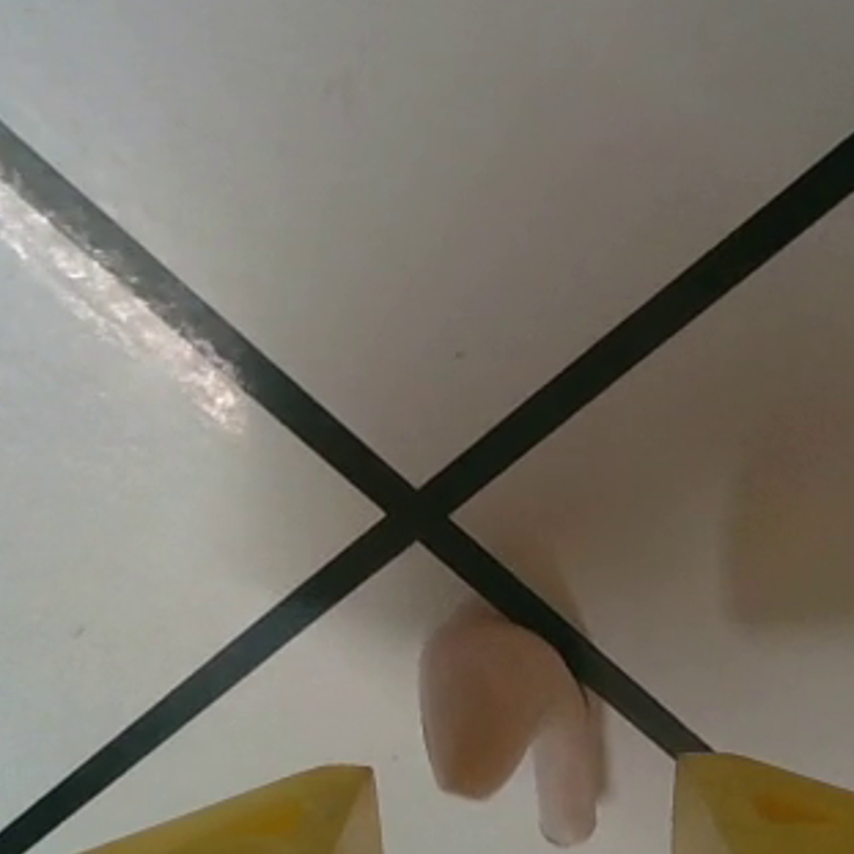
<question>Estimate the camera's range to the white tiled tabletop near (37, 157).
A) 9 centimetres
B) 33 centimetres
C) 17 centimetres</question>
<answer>A</answer>
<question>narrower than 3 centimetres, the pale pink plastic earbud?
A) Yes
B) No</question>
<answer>A</answer>
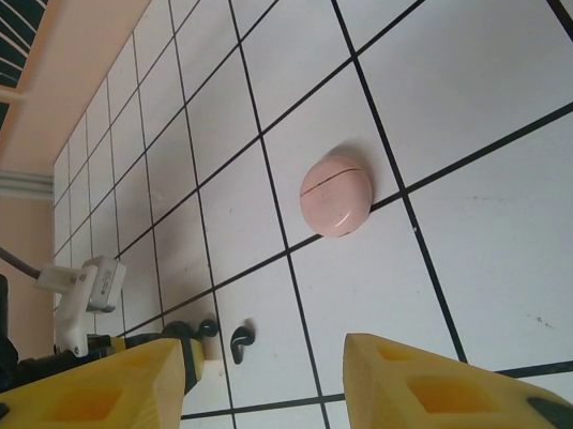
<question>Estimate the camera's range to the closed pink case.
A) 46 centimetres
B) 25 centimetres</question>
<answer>B</answer>
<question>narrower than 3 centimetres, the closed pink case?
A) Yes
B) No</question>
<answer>B</answer>
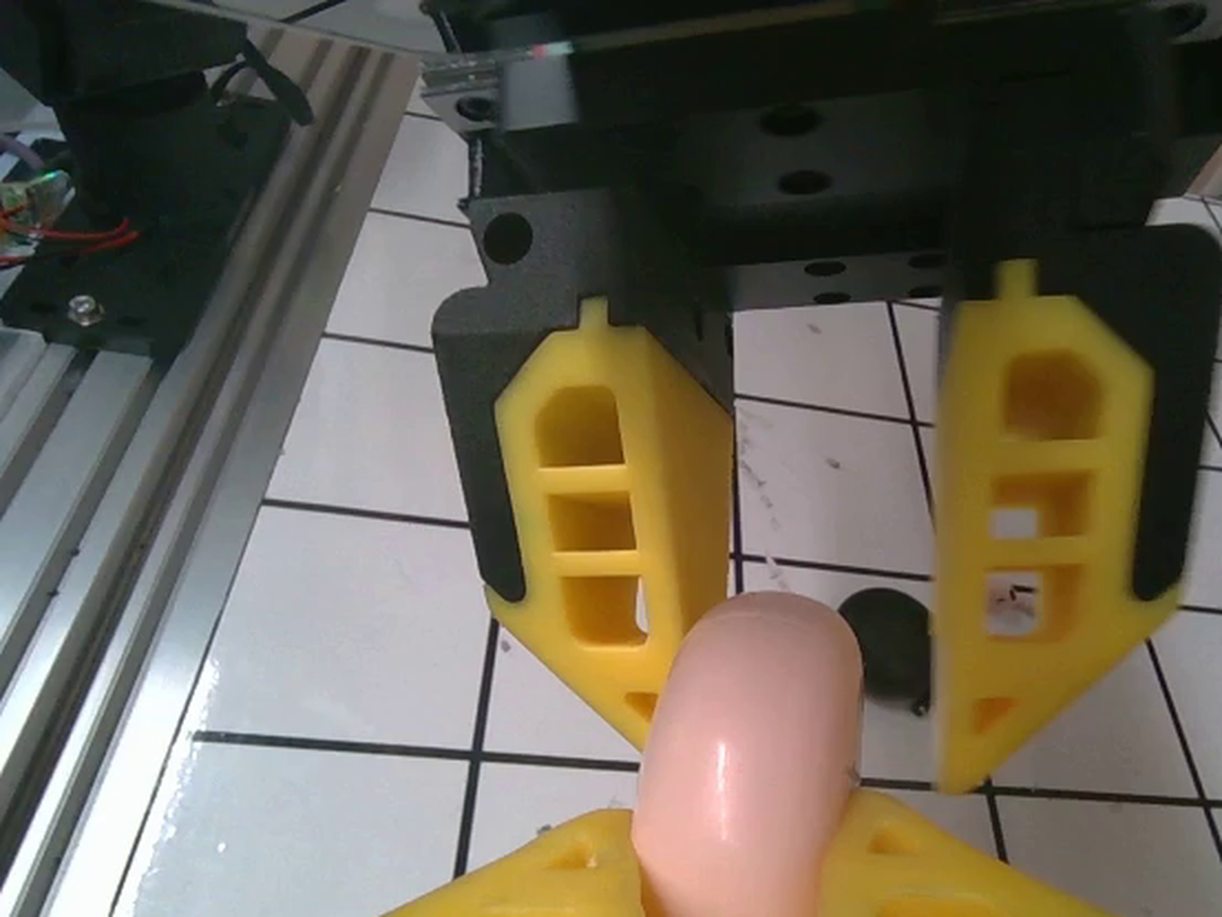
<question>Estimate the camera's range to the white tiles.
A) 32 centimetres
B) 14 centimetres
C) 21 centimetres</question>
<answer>A</answer>
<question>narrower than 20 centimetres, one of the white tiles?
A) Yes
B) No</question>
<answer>A</answer>
